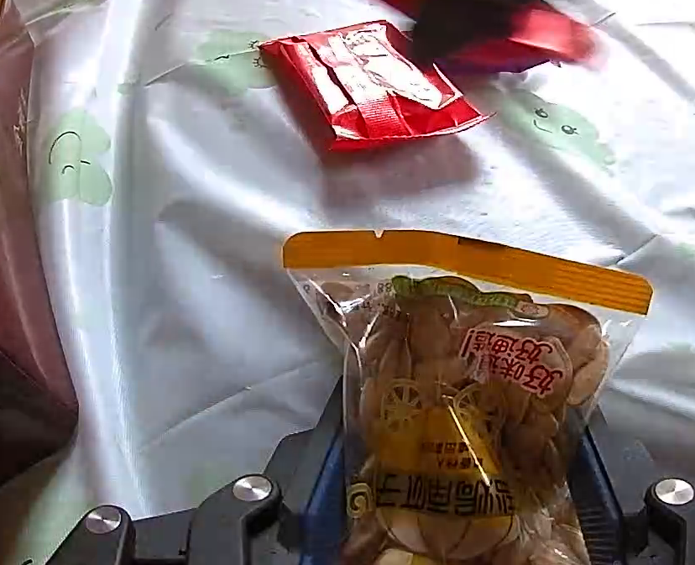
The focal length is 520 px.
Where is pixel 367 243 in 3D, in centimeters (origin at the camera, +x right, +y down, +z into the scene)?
(0.4, -0.8, 11.2)

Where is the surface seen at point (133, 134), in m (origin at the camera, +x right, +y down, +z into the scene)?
(-0.096, -0.061, 0.206)

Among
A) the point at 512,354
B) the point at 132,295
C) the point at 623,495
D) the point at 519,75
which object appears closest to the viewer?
the point at 623,495

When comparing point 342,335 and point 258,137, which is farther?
point 258,137

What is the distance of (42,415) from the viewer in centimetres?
11.4

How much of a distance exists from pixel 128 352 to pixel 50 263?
46mm

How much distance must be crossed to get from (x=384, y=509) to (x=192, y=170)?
5.58 inches

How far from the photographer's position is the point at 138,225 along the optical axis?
0.173 metres

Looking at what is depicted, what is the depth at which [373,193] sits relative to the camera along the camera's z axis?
0.583 ft

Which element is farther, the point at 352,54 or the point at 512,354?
the point at 352,54

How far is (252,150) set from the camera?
19.1 centimetres

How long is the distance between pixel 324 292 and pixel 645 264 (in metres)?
0.115

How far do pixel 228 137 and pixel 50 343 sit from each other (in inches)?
4.21

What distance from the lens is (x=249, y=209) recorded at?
170mm

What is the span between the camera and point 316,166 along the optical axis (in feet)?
0.609

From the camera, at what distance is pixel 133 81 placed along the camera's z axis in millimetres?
232

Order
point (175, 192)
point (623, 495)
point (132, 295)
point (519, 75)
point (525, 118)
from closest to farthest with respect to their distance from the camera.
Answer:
point (623, 495) < point (132, 295) < point (175, 192) < point (525, 118) < point (519, 75)

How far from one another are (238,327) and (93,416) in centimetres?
5.1

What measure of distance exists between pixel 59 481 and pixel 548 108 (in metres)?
0.238

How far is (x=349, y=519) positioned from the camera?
0.090 meters

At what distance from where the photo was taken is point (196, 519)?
73mm

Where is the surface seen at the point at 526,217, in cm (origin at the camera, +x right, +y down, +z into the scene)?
(6.2, -2.2, 17.1)

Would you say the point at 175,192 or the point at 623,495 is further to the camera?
the point at 175,192
